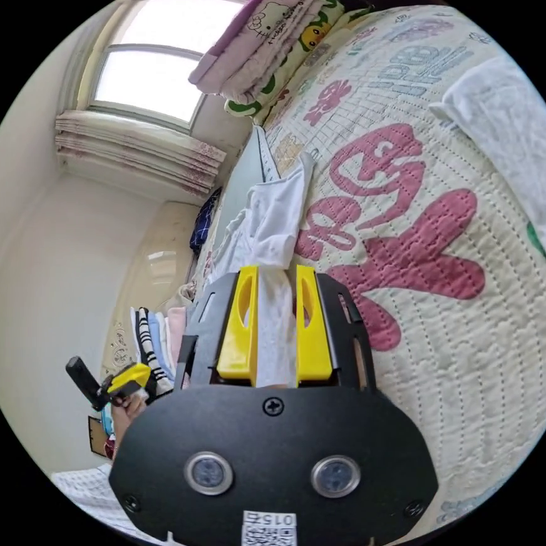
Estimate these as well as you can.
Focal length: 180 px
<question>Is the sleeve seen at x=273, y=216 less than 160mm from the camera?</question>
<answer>No.</answer>
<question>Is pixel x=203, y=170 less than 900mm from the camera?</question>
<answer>No.</answer>
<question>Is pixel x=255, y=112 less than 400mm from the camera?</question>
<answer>No.</answer>
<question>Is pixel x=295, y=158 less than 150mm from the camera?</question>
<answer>No.</answer>
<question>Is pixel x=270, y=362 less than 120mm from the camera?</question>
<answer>No.</answer>
